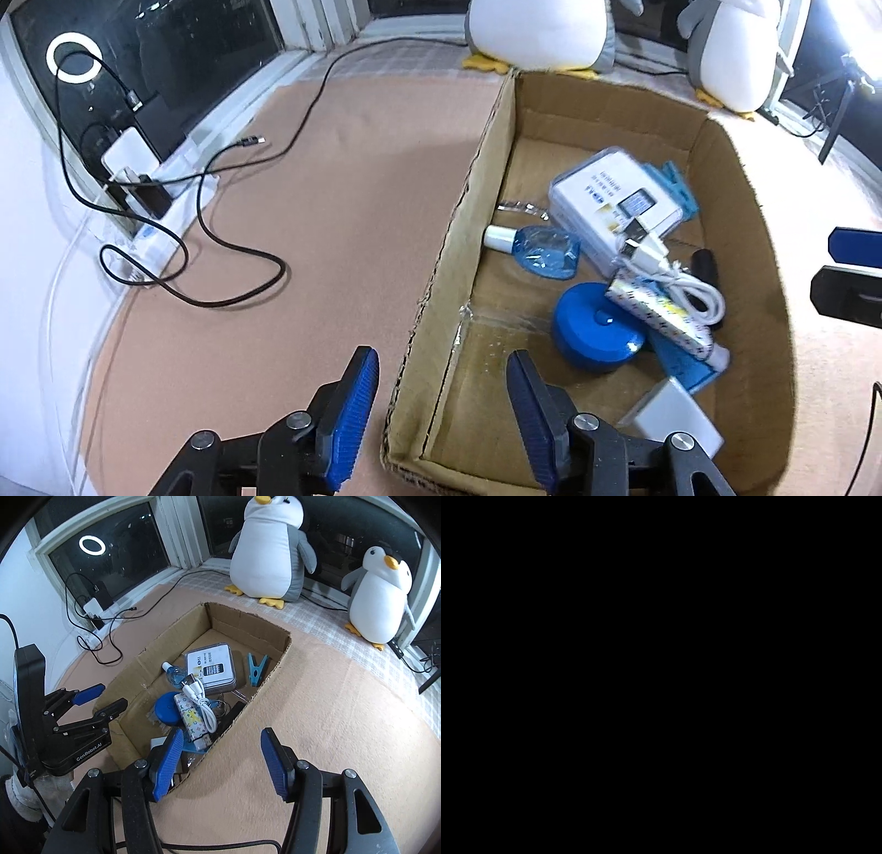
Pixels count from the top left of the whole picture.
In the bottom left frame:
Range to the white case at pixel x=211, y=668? Roughly 0.234 m.
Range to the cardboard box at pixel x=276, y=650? Roughly 0.245 m.
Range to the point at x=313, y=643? Roughly 0.269 m.
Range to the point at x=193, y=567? Roughly 0.519 m.
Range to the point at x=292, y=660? Roughly 0.259 m.
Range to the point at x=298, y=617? Roughly 0.310 m.
